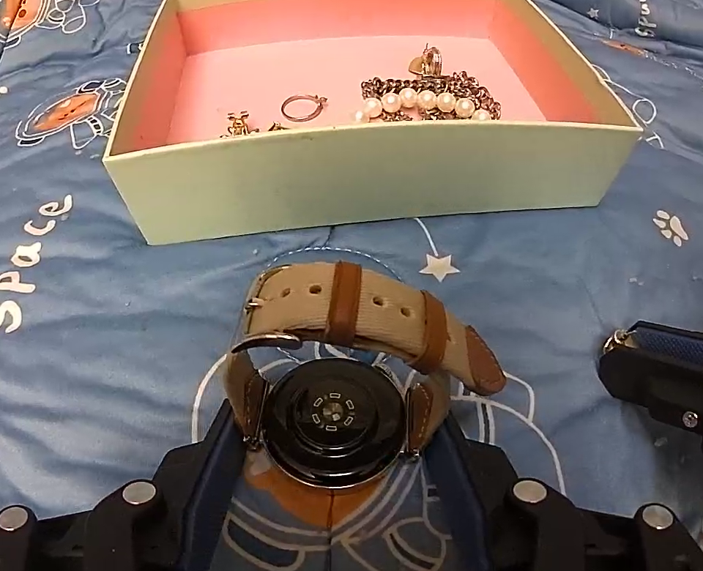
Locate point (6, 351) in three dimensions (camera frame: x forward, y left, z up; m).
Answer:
(0.122, 0.120, -0.023)

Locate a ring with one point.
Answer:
[302,107]

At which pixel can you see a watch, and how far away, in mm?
(334, 417), 115 mm

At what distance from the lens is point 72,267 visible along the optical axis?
14.8cm

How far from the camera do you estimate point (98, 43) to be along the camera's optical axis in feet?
0.93

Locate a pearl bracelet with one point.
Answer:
(419, 102)

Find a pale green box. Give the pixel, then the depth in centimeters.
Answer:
(376, 179), 15.2 centimeters

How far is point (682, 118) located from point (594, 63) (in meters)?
0.07

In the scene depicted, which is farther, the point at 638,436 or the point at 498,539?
the point at 638,436

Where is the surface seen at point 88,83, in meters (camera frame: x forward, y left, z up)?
(0.247, 0.179, 0.140)

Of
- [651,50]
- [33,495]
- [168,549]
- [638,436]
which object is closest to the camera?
[168,549]

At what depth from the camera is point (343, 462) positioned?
107mm

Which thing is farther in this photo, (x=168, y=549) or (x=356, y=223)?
(x=356, y=223)

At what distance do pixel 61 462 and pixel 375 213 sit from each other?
13.7cm

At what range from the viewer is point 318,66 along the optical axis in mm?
229

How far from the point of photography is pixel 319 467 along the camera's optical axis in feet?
0.35

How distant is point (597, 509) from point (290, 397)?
3.68 inches

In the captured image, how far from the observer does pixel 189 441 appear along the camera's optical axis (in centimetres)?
11.2

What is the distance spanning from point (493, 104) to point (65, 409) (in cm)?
23.4

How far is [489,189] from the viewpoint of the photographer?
16.3 centimetres

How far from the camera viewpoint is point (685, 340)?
0.377 feet
